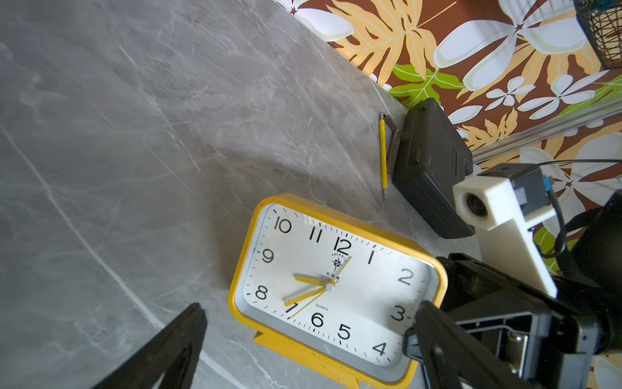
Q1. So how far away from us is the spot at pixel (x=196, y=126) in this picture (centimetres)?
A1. Roughly 22.1 cm from the viewpoint.

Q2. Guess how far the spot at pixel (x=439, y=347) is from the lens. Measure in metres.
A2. I'd say 0.080 m.

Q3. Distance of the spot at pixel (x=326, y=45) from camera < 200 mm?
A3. no

